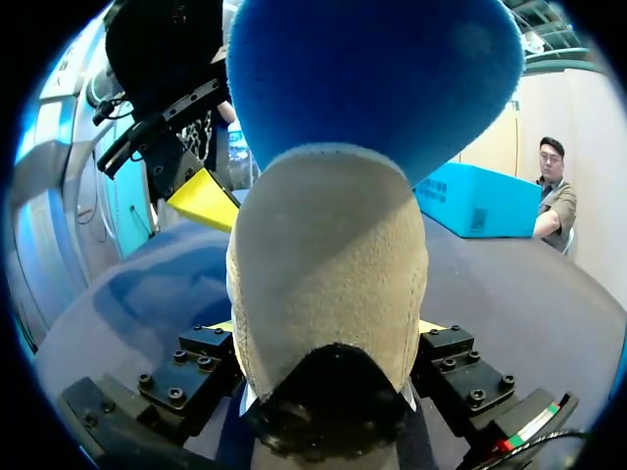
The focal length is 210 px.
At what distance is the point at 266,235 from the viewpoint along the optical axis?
0.190ft

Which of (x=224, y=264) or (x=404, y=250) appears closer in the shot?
(x=404, y=250)

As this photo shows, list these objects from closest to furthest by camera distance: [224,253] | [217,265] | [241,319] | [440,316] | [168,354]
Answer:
1. [241,319]
2. [168,354]
3. [440,316]
4. [217,265]
5. [224,253]

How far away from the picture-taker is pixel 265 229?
0.06 m

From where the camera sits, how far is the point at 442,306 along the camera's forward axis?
0.569 ft

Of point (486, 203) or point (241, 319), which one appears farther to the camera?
point (486, 203)

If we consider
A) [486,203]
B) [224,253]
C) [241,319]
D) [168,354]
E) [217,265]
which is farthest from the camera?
[486,203]

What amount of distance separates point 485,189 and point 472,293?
0.771ft

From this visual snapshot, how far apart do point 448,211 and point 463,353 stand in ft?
1.29

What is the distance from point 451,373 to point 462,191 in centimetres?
37.4

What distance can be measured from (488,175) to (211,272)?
1.580 feet

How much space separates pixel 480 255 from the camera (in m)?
0.27

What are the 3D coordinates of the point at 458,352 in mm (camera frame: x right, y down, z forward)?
(56, 48, 65)

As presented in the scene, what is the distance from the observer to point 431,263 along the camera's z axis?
255 millimetres

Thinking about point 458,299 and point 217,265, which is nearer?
point 458,299

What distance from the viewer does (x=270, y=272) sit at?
0.06 metres

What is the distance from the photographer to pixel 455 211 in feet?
1.17

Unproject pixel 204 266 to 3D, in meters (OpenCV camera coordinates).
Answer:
(-0.164, 0.035, 0.239)

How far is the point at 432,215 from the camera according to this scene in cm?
44.9

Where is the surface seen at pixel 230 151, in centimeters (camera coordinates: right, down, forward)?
(-105.2, -97.6, 192.1)

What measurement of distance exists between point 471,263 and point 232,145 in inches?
91.50

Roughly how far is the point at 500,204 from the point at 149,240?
2.416 feet

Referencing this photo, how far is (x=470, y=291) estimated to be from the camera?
0.626 feet
